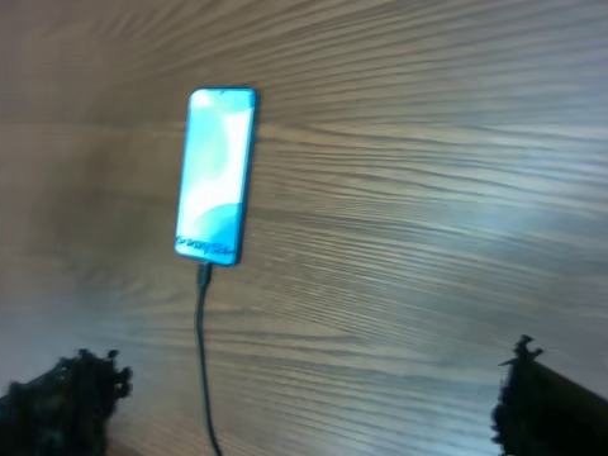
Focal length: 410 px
Please tell me the depth of the point at <337, 373> as seen from the camera.
32.6 cm

Determine the additional camera distance of the point at <62, 105> over the point at <545, 236>.
24.0 cm

How far away does the point at <20, 236> sit from the point where this was shot?
54.2 cm

